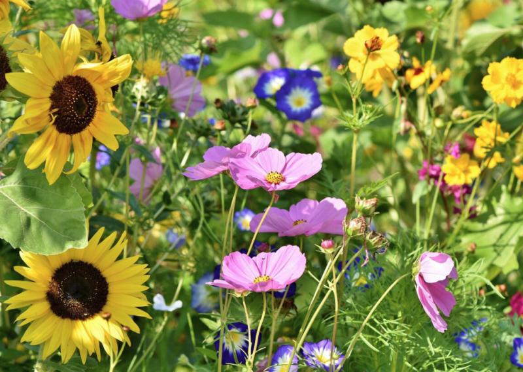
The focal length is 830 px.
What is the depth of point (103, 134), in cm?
57.8
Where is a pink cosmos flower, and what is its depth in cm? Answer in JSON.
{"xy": [261, 270], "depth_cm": 57.6}
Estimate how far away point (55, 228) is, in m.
0.573
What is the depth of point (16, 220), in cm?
57.5
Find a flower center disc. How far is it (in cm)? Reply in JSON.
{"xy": [77, 291], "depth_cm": 59.6}
